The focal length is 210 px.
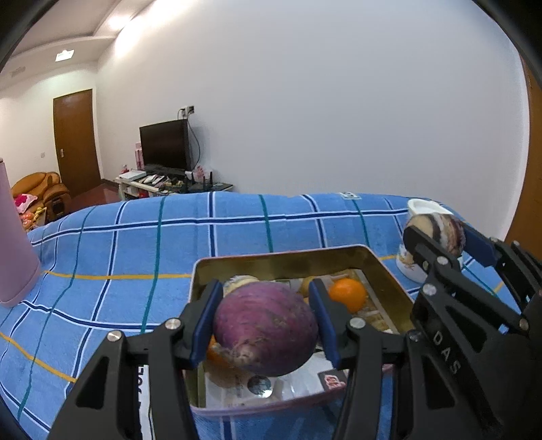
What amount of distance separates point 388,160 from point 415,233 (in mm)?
1079

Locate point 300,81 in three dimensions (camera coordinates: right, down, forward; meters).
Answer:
(0.208, -0.888, 0.977)

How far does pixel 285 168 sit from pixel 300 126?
0.988 ft

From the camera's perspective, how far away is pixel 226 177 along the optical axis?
5.164ft

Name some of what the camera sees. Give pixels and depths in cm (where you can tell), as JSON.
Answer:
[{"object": "blue checked cloth", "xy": [135, 254], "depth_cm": 24.8}, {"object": "round purple fruit", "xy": [266, 326], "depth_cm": 7.6}, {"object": "pink container", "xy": [15, 244]}, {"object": "gold metal tin", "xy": [288, 259], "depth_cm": 22.5}]

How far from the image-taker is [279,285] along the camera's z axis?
9.6 cm

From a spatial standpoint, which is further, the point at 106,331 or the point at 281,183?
the point at 281,183

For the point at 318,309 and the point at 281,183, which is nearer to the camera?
the point at 318,309

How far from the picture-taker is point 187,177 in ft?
4.965

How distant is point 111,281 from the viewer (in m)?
0.219

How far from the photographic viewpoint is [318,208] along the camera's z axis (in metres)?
0.306

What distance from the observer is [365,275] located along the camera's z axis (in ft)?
0.787

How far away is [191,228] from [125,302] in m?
0.136

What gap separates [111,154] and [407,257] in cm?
387.0

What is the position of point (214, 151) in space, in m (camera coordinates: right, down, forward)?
(-0.402, -0.632, 1.523)

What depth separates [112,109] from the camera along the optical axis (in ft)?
6.953

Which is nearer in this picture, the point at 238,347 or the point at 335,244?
the point at 238,347

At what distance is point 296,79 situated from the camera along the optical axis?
0.983 m
